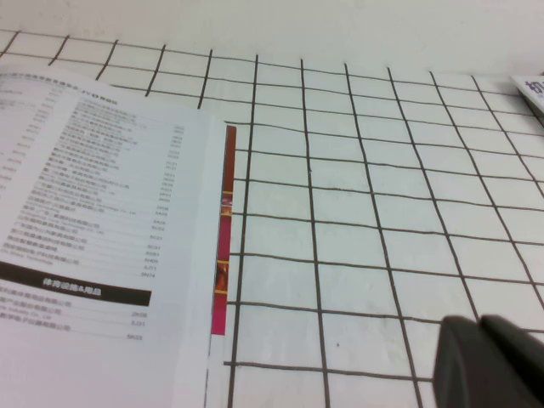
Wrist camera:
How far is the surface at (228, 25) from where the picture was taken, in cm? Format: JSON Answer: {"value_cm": 53.7}
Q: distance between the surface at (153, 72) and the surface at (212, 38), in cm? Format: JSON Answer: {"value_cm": 8.3}
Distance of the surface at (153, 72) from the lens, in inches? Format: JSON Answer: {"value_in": 19.8}
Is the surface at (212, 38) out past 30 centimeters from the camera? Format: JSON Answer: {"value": true}
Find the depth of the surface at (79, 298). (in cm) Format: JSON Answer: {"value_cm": 27.1}
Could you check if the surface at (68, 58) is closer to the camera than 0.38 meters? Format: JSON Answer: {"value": false}
